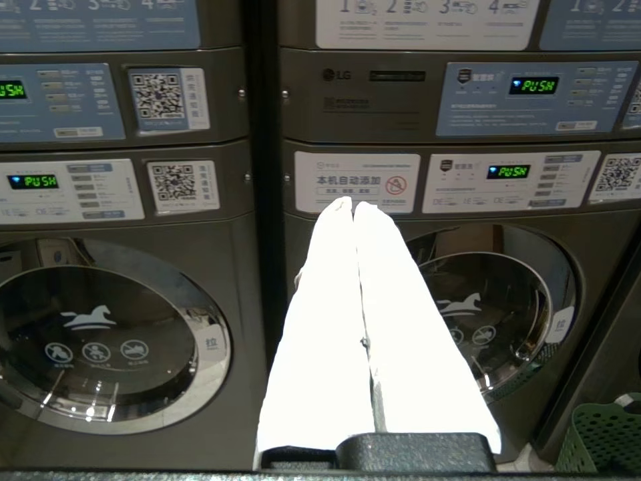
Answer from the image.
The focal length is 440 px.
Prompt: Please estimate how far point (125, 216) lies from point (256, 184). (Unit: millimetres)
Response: about 216 millimetres

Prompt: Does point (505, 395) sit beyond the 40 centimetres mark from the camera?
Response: yes

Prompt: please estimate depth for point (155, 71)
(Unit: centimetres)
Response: about 58.1 centimetres

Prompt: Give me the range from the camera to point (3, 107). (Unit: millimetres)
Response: about 580 millimetres

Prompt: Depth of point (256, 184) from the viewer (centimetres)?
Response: about 74.3 centimetres

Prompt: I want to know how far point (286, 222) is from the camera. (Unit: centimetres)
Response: about 75.3 centimetres

